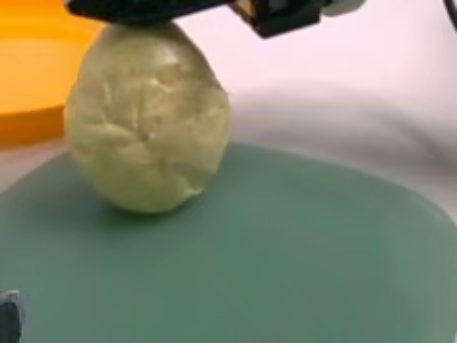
To lose sight of the pale yellow fruit near (x=150, y=115) as quickly as possible by panning, which way should the camera go, left or right?
Answer: Right
Suppose the pale yellow fruit near (x=150, y=115) moved straight down the image without any sideways drift. Would it end up in the left half of the frame?
Answer: Yes
